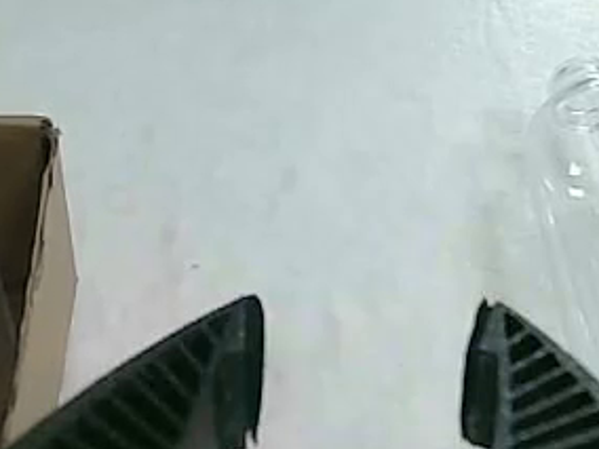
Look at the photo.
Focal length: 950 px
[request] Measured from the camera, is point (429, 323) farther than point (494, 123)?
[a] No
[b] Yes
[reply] a
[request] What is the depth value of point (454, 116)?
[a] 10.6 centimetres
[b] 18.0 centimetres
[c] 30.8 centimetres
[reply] c
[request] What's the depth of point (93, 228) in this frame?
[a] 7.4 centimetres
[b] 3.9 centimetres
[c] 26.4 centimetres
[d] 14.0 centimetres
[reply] c
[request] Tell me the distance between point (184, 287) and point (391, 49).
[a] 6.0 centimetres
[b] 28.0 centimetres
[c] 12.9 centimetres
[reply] c
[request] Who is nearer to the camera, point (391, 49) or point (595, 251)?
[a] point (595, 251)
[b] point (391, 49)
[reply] a
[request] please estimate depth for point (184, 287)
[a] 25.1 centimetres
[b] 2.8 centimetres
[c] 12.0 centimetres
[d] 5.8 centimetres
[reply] a
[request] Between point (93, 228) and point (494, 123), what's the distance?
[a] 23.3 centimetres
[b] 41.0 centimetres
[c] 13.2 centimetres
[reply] c
